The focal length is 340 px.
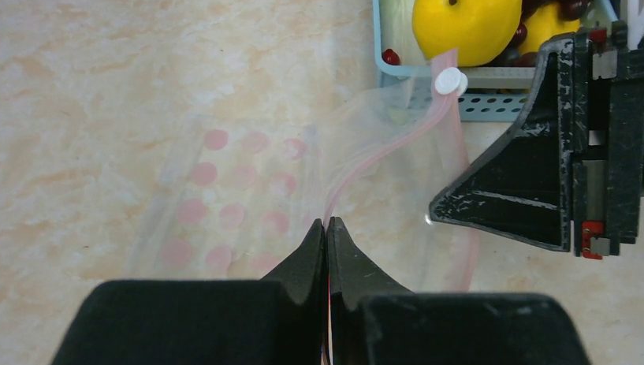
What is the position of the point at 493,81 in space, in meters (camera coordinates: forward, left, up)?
(0.271, -0.139, 0.082)

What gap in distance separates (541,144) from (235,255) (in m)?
0.245

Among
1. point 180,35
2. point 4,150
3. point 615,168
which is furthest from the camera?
point 180,35

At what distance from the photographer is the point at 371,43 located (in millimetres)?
402

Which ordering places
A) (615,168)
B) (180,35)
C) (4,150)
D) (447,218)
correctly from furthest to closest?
1. (180,35)
2. (4,150)
3. (447,218)
4. (615,168)

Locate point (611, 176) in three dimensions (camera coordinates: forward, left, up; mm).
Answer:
(132, -115, 3)

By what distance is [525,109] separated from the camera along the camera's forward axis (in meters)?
0.155

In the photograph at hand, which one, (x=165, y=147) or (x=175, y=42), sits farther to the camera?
(x=175, y=42)

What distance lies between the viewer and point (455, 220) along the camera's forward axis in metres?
0.212

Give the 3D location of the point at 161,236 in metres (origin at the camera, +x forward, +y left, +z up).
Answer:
(0.314, 0.146, -0.049)

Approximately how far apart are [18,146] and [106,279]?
0.194m

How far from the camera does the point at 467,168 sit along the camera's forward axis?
196 mm

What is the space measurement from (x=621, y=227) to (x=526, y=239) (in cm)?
4.8

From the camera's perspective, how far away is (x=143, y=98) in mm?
384

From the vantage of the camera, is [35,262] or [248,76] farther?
[248,76]

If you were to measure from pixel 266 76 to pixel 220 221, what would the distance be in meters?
0.175

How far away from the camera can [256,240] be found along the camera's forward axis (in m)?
0.307

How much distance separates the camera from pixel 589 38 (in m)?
0.143

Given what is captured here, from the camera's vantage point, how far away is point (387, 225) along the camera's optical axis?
0.306 m

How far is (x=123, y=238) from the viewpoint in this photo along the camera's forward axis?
1.032 ft

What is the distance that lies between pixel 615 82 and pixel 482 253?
19.9 cm

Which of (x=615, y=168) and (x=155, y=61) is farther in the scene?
(x=155, y=61)

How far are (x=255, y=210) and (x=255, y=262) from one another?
4.8 cm
